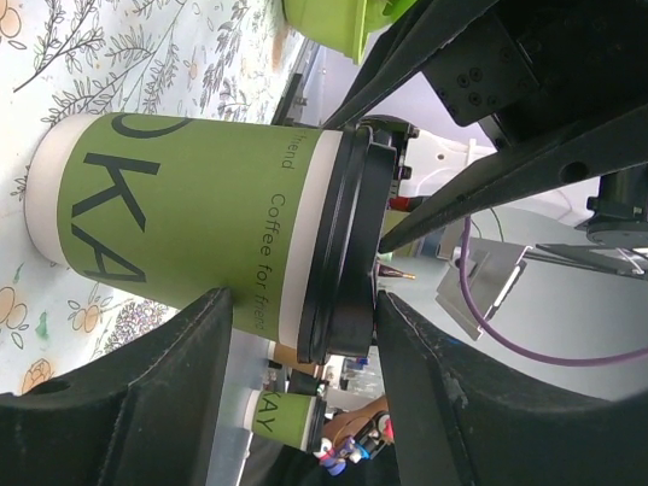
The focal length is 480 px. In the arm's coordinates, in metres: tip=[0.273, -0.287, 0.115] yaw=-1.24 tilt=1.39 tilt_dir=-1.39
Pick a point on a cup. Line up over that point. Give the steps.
Cup: pixel (164, 208)
Where the gripper would land: (156, 272)
Offset right in the image ≈ 0.014 m
Offset up in the image ≈ 0.016 m
Image right, in the arm's axes = (cos(yaw), sin(yaw)) = (cos(-1.24), sin(-1.24)) = (0.325, -0.946)
Image up, in the arm's axes = (-sin(yaw), cos(yaw)) = (0.946, 0.325)
Move = offset right * image right + offset up * image up = 0.014 * (0.325, -0.946) + 0.016 * (0.946, 0.325) = (0.020, -0.008) m
New position = tip + move = (0.273, -0.287) + (0.020, -0.008) = (0.293, -0.295) m
Length of the move = sqrt(0.020^2 + (-0.008)^2) = 0.022 m
Already lined up (within 0.02 m)? 0.022 >= 0.02, so no
